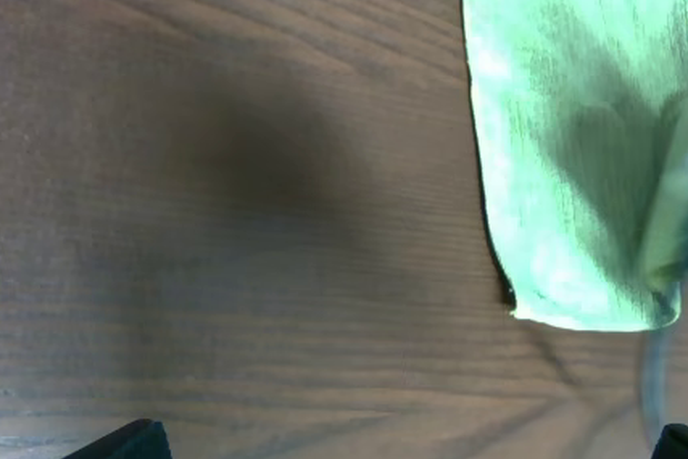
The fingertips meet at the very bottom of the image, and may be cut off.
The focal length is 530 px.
[request] What is the depth gap between the gripper fingertips and the cloth at (603, 74), along the approach direction only (inches)? Number only.
[reply] 12.9
[request] For the fingers to point straight at the cloth at (603, 74), how much horizontal and vertical travel is needed (inches)? Number only. Use signs: + is right and down.
[reply] [5.6, -1.2]
